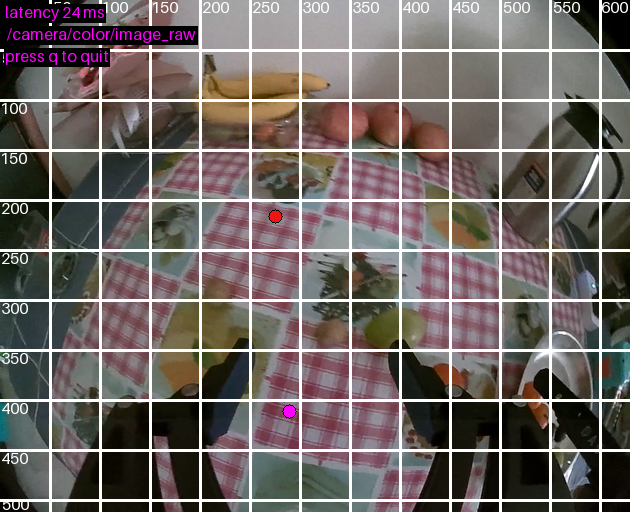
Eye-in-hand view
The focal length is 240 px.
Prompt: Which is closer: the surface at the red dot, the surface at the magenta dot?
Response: surface at the magenta dot

